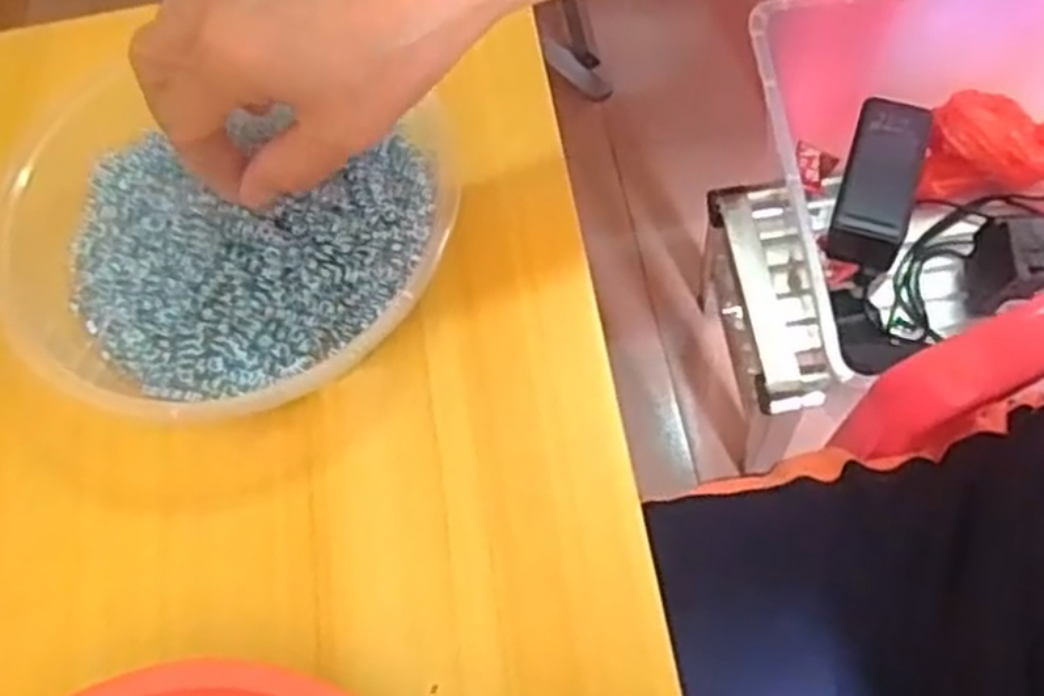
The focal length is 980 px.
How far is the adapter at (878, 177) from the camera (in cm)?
74.2
